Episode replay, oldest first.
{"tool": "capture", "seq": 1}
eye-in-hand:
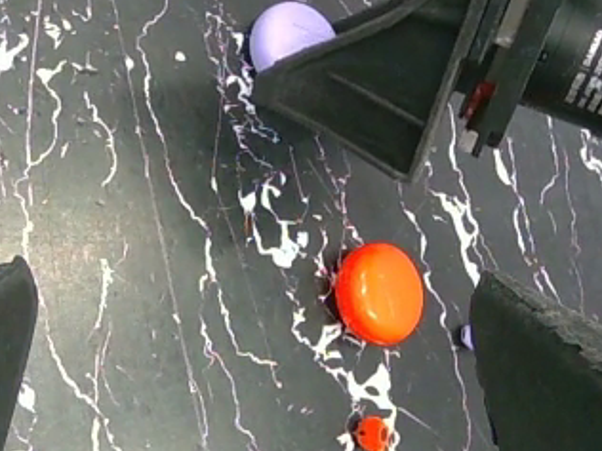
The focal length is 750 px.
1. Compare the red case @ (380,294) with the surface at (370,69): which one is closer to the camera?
The surface at (370,69).
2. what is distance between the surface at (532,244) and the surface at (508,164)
5.2 cm.
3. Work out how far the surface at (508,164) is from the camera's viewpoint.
47.6 cm.
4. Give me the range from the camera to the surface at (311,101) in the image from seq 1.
29.5 cm.
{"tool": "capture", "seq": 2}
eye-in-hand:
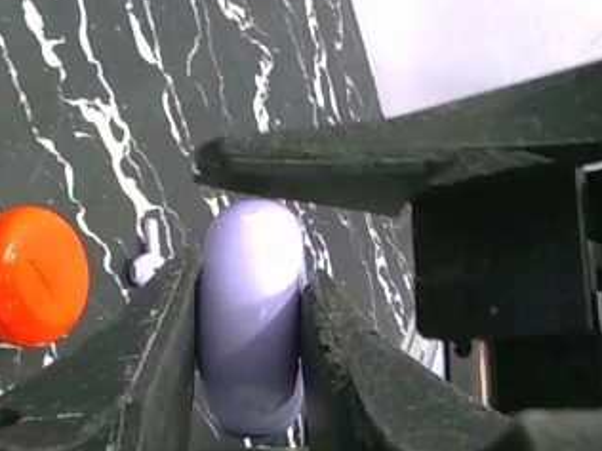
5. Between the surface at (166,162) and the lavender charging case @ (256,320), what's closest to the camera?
The lavender charging case @ (256,320).
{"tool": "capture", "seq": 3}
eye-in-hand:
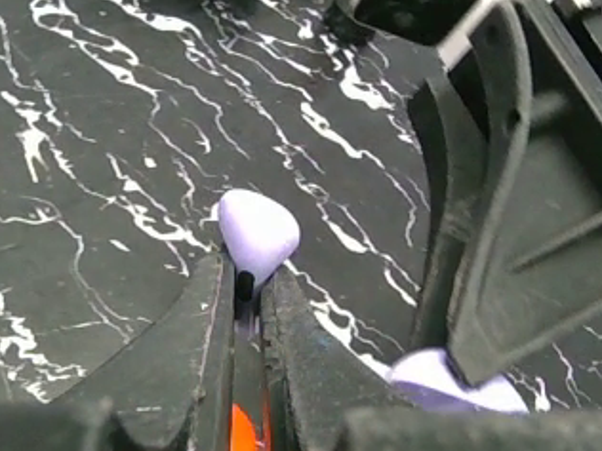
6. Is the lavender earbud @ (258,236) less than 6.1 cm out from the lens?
No.
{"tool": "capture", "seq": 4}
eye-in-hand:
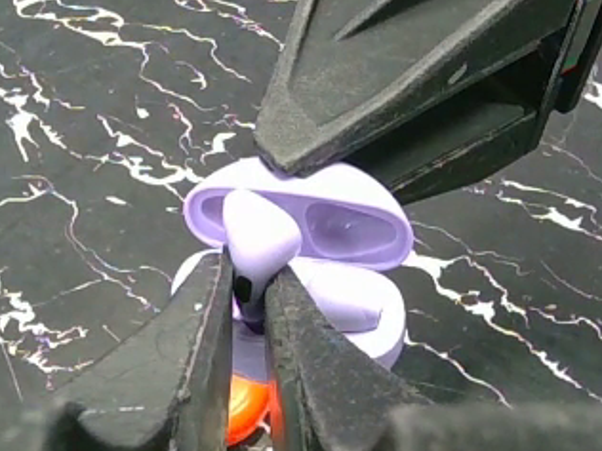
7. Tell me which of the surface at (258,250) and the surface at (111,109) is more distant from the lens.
The surface at (111,109).
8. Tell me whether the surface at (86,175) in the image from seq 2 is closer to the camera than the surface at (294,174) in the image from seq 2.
No.
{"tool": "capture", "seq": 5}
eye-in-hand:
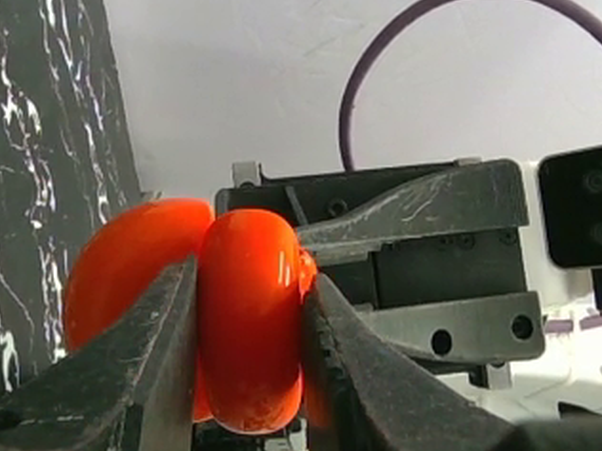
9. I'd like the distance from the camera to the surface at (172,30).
69.3 cm.
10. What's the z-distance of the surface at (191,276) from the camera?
13.5 cm.
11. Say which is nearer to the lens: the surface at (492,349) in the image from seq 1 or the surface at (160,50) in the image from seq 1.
The surface at (492,349) in the image from seq 1.
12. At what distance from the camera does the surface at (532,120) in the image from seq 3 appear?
23.2 cm.
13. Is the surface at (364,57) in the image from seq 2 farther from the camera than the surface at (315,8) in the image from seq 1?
Yes.
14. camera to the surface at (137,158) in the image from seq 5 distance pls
76.1 cm.
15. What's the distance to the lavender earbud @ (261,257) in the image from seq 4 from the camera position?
14.1 cm.
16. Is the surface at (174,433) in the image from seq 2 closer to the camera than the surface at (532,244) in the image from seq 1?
Yes.
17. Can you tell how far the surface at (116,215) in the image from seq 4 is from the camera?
35.3 cm.
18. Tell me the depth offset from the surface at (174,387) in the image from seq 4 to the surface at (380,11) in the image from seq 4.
8.0 cm.
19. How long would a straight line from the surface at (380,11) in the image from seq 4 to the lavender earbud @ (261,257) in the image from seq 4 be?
6.4 cm.
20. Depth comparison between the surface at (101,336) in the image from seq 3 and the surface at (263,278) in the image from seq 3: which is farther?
The surface at (101,336) in the image from seq 3.
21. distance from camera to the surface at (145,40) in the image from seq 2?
36.5 cm.
